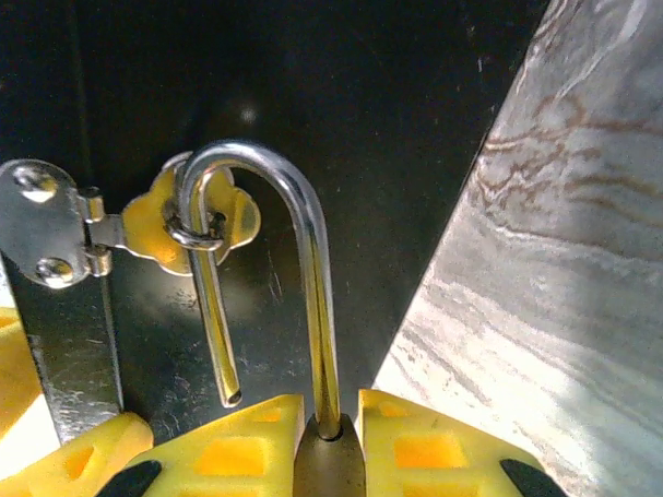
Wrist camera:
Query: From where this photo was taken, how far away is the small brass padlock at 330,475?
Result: Maybe 0.073 meters.
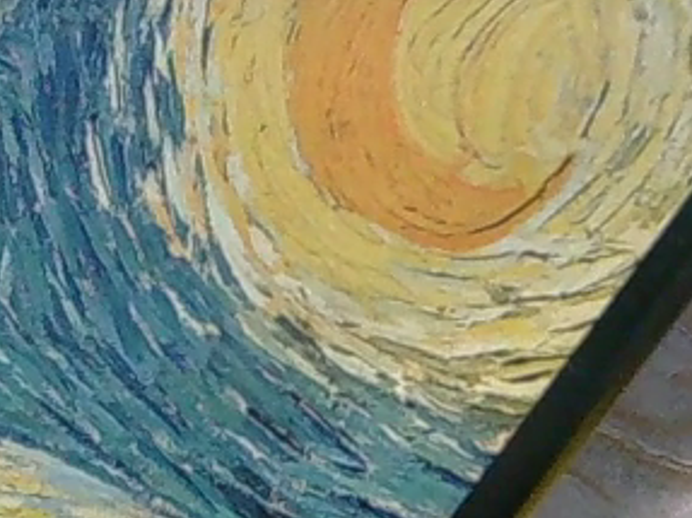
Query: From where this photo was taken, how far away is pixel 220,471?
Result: Maybe 0.088 meters.
